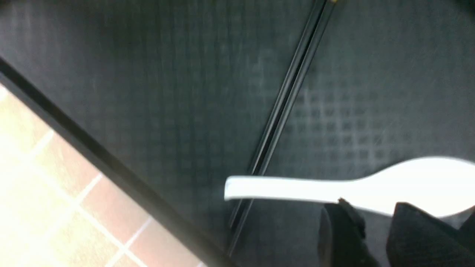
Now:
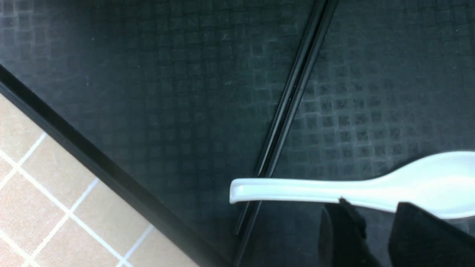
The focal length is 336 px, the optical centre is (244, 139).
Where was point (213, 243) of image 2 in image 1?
[208, 237]
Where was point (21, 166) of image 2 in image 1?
[30, 161]
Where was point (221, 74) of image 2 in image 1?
[219, 81]
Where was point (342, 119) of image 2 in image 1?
[330, 125]
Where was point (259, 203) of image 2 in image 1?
[251, 200]
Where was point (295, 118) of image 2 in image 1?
[287, 123]
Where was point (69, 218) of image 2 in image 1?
[74, 209]
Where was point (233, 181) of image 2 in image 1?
[228, 178]
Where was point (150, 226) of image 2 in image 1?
[150, 218]
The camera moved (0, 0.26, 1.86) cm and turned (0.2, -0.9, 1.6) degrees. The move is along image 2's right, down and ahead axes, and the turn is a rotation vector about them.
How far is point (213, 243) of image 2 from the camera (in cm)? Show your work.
In image 1: (208, 237)
Lens distortion: small
With the camera's turn undone = (208, 237) rotated by (-0.2, 0.9, -1.6) degrees = (216, 239)
Parallax in y = 239 - 243 = -4 px, too small to triangulate
Depth ≈ 22.2 cm
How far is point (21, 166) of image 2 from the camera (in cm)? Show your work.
In image 1: (30, 161)
Lens distortion: small
With the camera's turn undone = (30, 161) rotated by (-0.2, 0.9, -1.6) degrees = (38, 168)
Parallax in x = 38 - 21 = 17 px
Pixels from centre = 38 - 244 = -206 px
Depth = (focal length × move right - pixels from centre × move ahead) / parallax = (336 × 0 - (-206) × 1.86) / 17 = (0 - (-383.16)) / 17 = 383.16 / 17 = 22.5 cm
